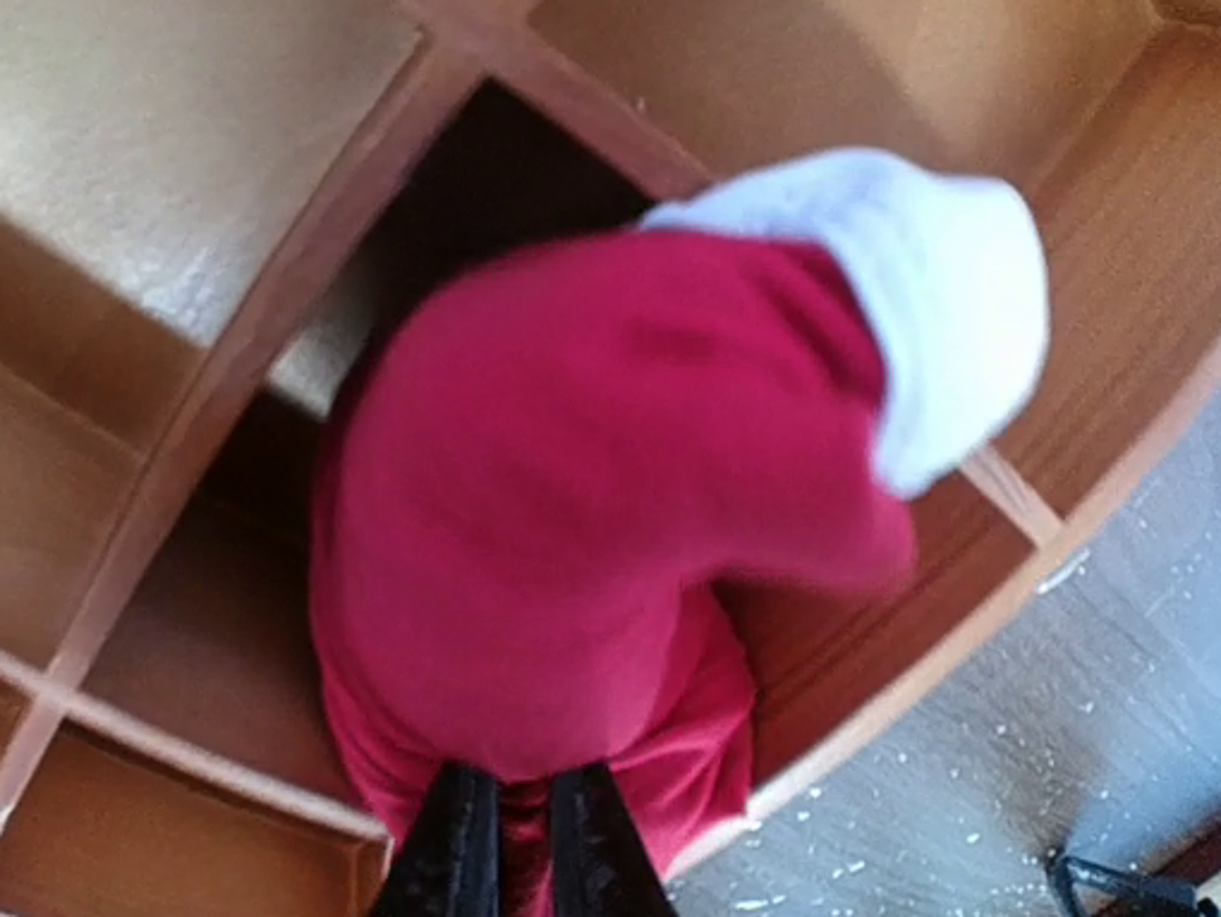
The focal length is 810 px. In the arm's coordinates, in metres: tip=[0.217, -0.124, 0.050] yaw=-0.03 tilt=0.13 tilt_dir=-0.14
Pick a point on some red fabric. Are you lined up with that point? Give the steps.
Red fabric: pixel (616, 424)
Where the gripper would land: (521, 777)
Offset right in the picture ≈ 0.005 m
Offset up in the picture ≈ 0.059 m
Picture right, in the arm's axes = (cos(yaw), sin(yaw)) = (cos(-0.03), sin(-0.03)) = (1.000, -0.030)
Picture up, in the arm's axes = (-sin(yaw), cos(yaw)) = (0.030, 1.000)
Move = offset right × picture right + offset up × picture up = 0.005 × (1.000, -0.030) + 0.059 × (0.030, 1.000) = (0.007, 0.059) m
Target = tip + move = (0.217, -0.124) + (0.007, 0.059) = (0.224, -0.065) m
Length of the move = √(0.007² + 0.059²) = 0.059 m
Lined up (within 0.02 m)? 0.059 ≥ 0.02, so no
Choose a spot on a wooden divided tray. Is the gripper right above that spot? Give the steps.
Wooden divided tray: pixel (142, 77)
Where the gripper would land: (521, 777)
Offset right in the picture ≈ -0.043 m
Offset up in the picture ≈ 0.082 m
Picture right, in the arm's axes = (cos(yaw), sin(yaw)) = (cos(-0.03), sin(-0.03)) = (1.000, -0.030)
Picture up, in the arm's axes = (-sin(yaw), cos(yaw)) = (0.030, 1.000)
Move = offset right × picture right + offset up × picture up = -0.043 × (1.000, -0.030) + 0.082 × (0.030, 1.000) = (-0.041, 0.083) m
Target = tip + move = (0.217, -0.124) + (-0.041, 0.083) = (0.176, -0.041) m
Length of the move = √((-0.041)² + 0.083²) = 0.093 m
Lined up (within 0.02 m)? 0.093 ≥ 0.02, so no
